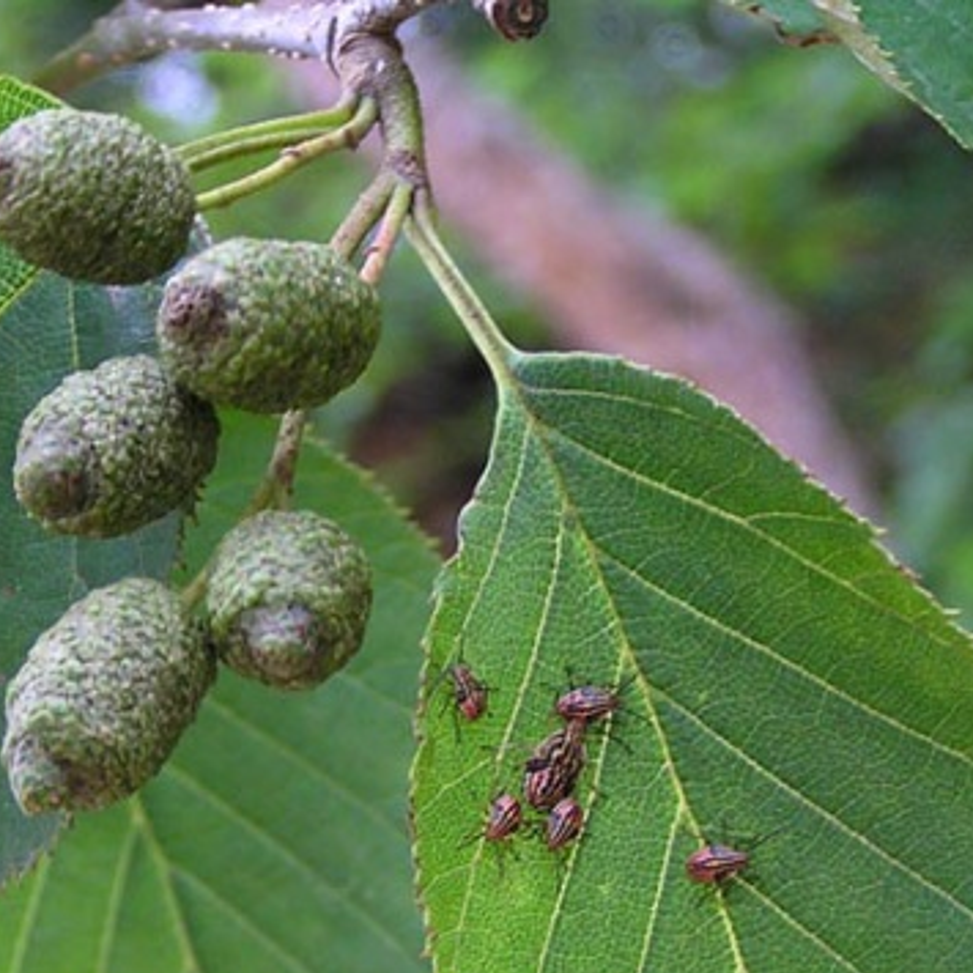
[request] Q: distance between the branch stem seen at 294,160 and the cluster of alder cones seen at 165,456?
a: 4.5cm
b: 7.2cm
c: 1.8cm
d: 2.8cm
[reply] d
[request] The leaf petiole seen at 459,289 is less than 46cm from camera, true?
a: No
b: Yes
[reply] b
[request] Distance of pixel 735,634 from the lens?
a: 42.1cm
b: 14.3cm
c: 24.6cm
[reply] c
